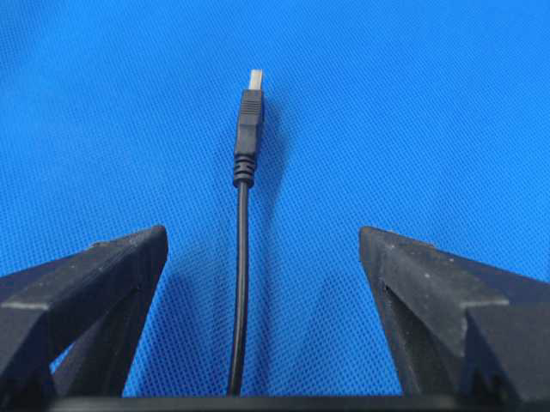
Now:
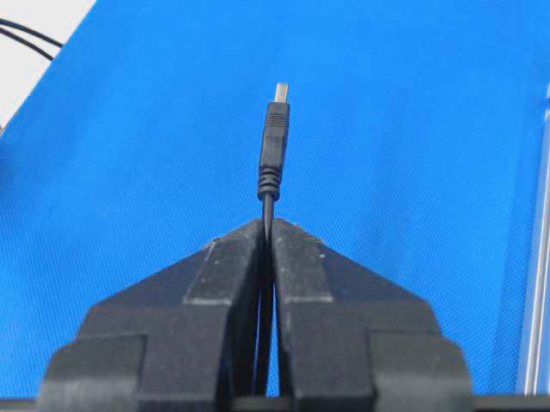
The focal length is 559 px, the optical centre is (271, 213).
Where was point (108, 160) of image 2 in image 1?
[61, 73]
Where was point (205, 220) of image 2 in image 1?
[179, 137]
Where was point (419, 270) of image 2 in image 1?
[444, 193]
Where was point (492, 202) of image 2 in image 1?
[528, 116]
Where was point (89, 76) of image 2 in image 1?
out of view
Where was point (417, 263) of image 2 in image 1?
[441, 184]
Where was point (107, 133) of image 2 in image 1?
[61, 44]
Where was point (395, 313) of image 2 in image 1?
on the gripper
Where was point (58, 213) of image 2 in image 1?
out of view
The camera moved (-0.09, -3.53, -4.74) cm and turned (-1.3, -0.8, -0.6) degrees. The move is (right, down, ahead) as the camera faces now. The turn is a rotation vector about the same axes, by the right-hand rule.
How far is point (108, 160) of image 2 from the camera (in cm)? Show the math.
Match in image 1: (61, 73)
Lens distortion: small
With the camera's turn undone = (61, 73) rotated by (1.3, 0.8, 0.6) degrees = (70, 58)
Disparity in y = 58 - 160 = -102 px
Pixels from centre = 58 - 213 = -155 px
Depth = (focal length * move down - pixels from centre * move ahead) / disparity = (559 * (-3.53) - (-155) * (-4.74)) / (-102) = (-1973.27 - 734.7) / (-102) = -2707.97 / (-102) = 26.5 cm
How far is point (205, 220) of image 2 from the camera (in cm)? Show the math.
Match in image 1: (179, 137)
Lens distortion: small
With the camera's turn undone = (179, 137) rotated by (1.3, 0.8, 0.6) degrees = (188, 123)
Disparity in y = 123 - 220 = -97 px
Pixels from centre = 123 - 213 = -90 px
Depth = (focal length * move down - pixels from centre * move ahead) / disparity = (559 * (-3.53) - (-90) * (-4.74)) / (-97) = (-1973.27 - 426.6) / (-97) = -2399.87 / (-97) = 24.7 cm
